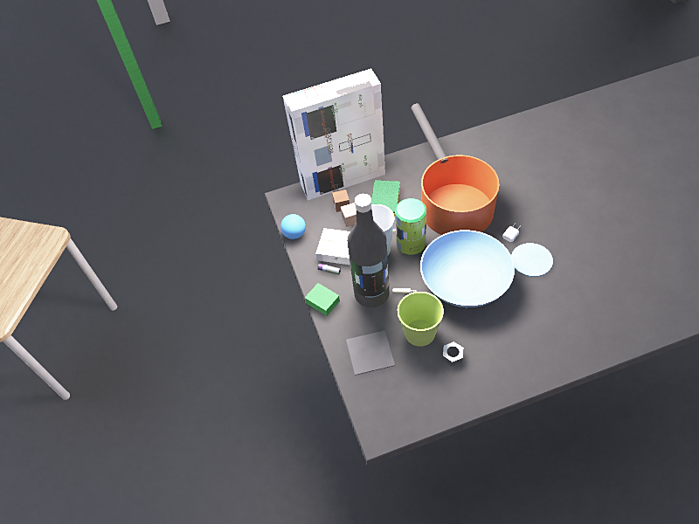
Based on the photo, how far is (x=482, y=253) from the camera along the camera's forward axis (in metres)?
1.416

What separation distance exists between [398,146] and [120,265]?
4.271 ft

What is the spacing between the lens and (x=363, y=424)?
1233 mm

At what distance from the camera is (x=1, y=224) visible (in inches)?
87.27

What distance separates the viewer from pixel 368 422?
123.4 centimetres

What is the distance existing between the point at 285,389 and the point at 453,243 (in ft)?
3.541

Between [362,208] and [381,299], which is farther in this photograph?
[381,299]

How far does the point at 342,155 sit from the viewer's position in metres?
1.501

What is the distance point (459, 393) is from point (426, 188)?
1.641 ft

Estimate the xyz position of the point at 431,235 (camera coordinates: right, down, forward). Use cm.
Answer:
(18.5, -6.0, 148.3)

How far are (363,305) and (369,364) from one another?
139 mm

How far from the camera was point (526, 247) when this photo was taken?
1.436 meters

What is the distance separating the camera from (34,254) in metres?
2.125

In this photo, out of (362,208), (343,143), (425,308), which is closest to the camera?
(362,208)

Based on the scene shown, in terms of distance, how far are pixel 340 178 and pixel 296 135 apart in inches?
7.52

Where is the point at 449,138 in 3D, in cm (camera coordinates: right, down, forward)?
(25.4, -31.4, 166.0)

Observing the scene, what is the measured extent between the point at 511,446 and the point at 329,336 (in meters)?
1.030

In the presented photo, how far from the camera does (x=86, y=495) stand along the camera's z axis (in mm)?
2112

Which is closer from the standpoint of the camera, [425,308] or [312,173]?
[425,308]

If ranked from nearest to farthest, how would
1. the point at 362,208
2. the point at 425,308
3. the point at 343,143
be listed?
1. the point at 362,208
2. the point at 425,308
3. the point at 343,143

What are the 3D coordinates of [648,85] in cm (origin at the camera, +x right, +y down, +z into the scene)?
(78.6, -46.5, 171.6)

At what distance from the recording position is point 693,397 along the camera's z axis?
2141 mm
